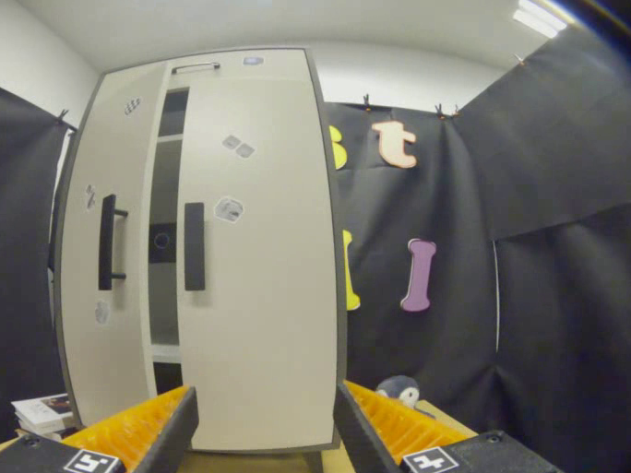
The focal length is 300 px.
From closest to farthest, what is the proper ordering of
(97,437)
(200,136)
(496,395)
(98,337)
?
(97,437), (98,337), (200,136), (496,395)

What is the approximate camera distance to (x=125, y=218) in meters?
0.38

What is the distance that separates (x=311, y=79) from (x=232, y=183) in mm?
333

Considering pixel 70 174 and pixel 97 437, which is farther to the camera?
pixel 70 174

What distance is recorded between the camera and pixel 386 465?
0.07m

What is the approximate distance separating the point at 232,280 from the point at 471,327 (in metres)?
1.03

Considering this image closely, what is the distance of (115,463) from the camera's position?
0.05 m

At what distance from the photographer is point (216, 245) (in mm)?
440

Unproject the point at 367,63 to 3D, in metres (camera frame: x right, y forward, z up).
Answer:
(0.350, 1.412, 1.124)

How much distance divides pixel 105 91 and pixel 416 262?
1.15 meters

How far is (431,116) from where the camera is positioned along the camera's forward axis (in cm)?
124.2

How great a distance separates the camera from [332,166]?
514 millimetres

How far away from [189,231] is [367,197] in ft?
2.57

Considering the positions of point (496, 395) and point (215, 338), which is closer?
point (215, 338)

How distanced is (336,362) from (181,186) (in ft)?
1.37

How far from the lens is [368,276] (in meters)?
1.03

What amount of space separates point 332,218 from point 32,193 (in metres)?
1.11

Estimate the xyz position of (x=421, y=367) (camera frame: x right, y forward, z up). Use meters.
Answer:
(0.442, 1.015, -0.559)

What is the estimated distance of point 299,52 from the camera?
0.59 meters

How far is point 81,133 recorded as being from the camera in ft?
1.50

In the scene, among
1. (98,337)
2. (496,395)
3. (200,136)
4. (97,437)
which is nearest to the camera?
(97,437)

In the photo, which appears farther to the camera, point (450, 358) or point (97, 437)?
point (450, 358)

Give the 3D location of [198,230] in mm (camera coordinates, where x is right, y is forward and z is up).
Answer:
(-177, 429, 14)
